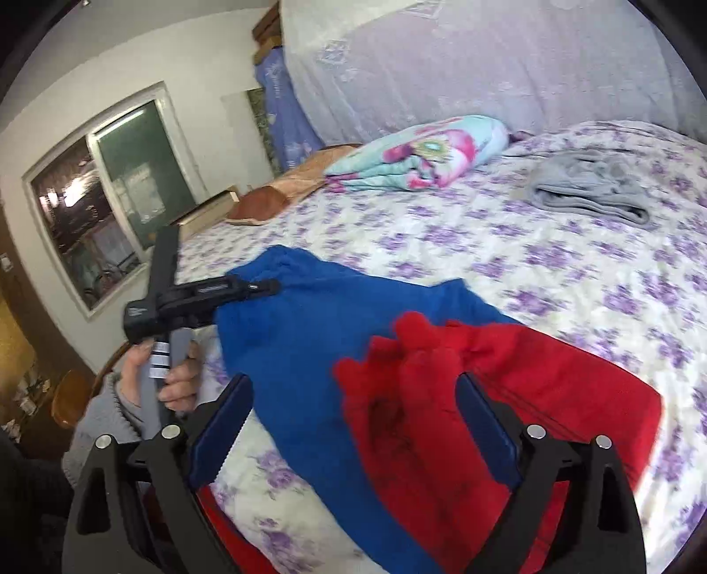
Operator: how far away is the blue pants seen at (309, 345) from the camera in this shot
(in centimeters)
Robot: 23.4 centimeters from the camera.
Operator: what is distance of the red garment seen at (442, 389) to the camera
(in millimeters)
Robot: I'd say 138 millimeters.
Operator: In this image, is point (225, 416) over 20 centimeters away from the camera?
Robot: No
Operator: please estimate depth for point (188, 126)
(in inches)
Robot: It's roughly 48.7 inches from the lens.
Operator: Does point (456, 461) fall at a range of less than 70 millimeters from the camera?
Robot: No
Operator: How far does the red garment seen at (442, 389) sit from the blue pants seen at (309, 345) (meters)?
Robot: approx 0.130 meters
